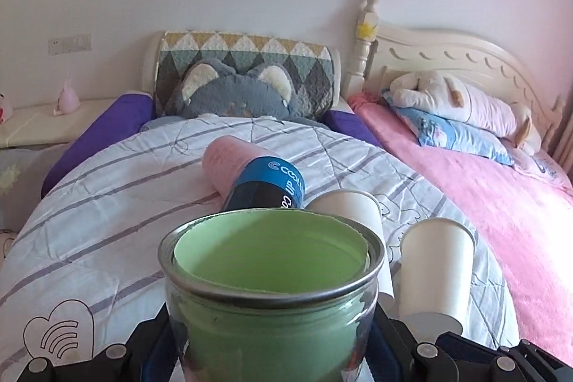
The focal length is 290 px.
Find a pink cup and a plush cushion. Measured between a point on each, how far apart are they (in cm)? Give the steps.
Pink cup: pixel (227, 157), depth ≈ 28.2 cm
Plush cushion: pixel (434, 131), depth ≈ 94.2 cm
Offset across the image ≈ 71.8 cm
Depth offset = 94.2 − 28.2 = 66.0 cm
Distance = √(offset across the image² + depth offset²) = √(71.8² + 66.0²) = 97.5 cm
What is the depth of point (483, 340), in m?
0.20
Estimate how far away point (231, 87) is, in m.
0.86
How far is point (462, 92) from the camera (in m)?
0.97
